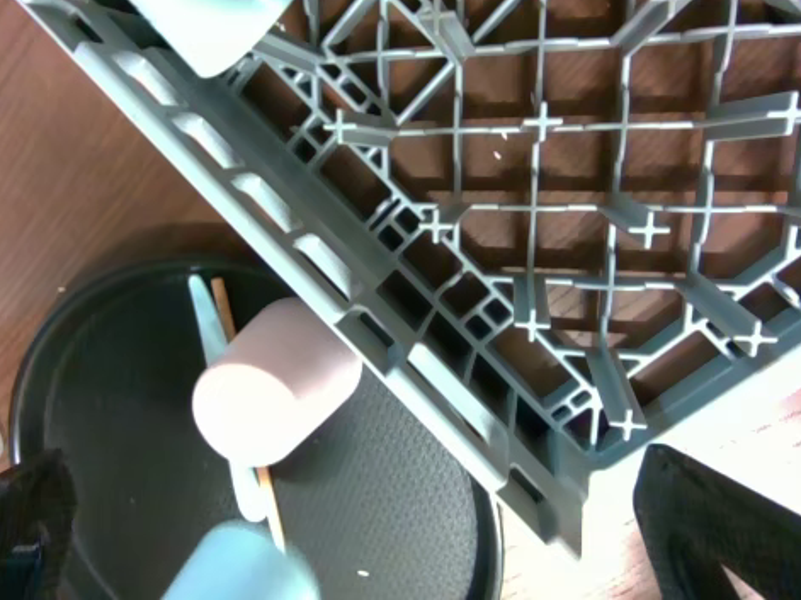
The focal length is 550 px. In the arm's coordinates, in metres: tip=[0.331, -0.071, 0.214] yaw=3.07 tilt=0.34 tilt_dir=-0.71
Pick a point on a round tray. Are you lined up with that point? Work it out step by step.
Round tray: at (388, 515)
Spot straight below the gripper: (466, 272)
Gap right in the picture: about -0.042 m
Gap up in the picture: about -0.166 m
Picture right, in the arm's axes = (cos(yaw), sin(yaw)) = (cos(3.07), sin(3.07)) = (-0.997, 0.072)
Picture up, in the arm's axes = (-sin(yaw), cos(yaw)) = (-0.072, -0.997)
Move = gap right * picture right + gap up * picture up = -0.042 * (-0.997, 0.072) + (-0.166) * (-0.072, -0.997) = (0.054, 0.162) m
Target = tip + move = (0.331, -0.071) + (0.054, 0.162) = (0.385, 0.091) m
Length of the move = sqrt(0.054^2 + 0.162^2) = 0.171 m
Lined up (within 0.02 m)? 0.171 >= 0.02, so no
